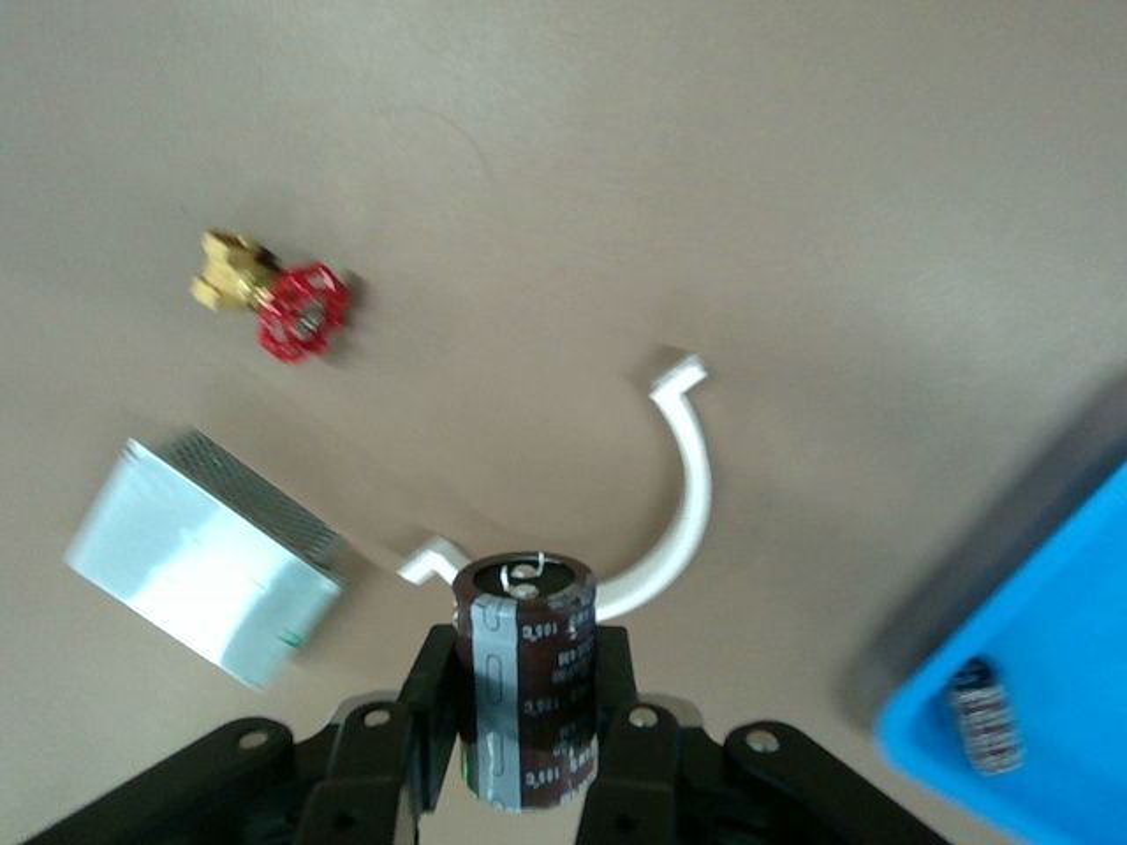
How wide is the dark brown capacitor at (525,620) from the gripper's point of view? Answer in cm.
2.5cm
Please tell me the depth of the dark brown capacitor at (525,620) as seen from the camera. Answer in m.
0.126m
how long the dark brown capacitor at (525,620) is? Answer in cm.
5.0cm
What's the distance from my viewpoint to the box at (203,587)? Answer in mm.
379mm
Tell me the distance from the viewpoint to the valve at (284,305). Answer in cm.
31.6cm
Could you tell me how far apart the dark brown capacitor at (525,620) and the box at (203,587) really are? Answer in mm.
325mm
